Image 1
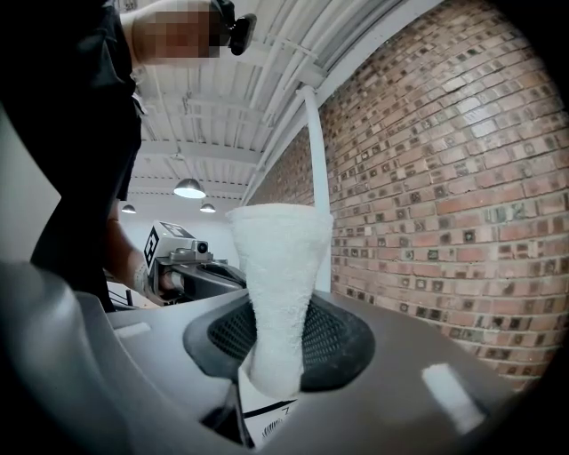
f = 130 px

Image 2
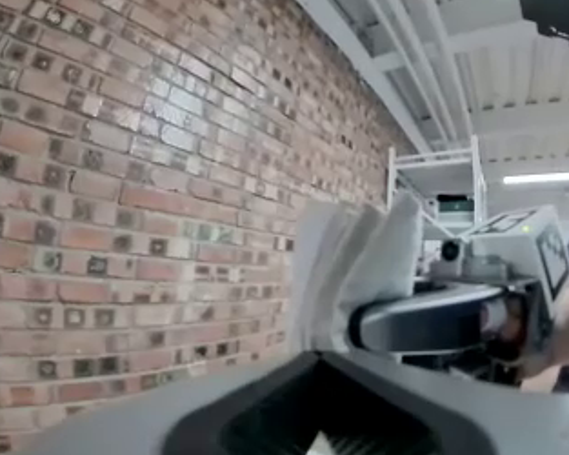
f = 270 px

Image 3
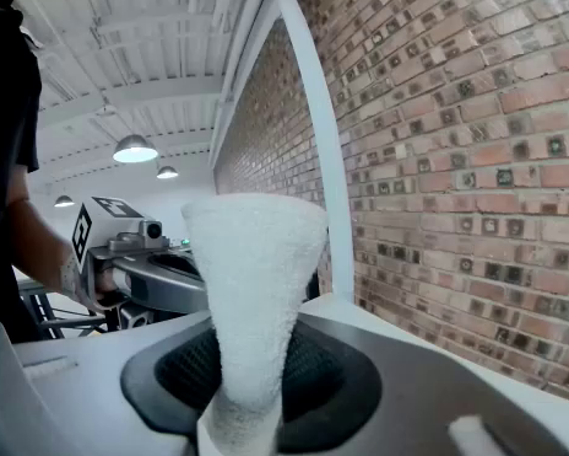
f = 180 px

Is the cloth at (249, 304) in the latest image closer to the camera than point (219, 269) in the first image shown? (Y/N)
Y.
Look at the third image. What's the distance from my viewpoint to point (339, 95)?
Approximately 0.71 m.
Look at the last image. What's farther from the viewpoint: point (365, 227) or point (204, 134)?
Point (204, 134).
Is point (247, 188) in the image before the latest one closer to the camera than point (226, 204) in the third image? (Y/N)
N.
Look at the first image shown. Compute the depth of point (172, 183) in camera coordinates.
Approximately 2.91 m.
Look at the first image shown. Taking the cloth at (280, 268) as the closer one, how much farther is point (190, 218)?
Approximately 3.67 m.
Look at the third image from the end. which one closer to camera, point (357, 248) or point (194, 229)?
Point (357, 248).
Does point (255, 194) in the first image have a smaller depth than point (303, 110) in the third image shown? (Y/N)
N.
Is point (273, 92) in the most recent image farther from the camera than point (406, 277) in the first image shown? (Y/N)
Y.
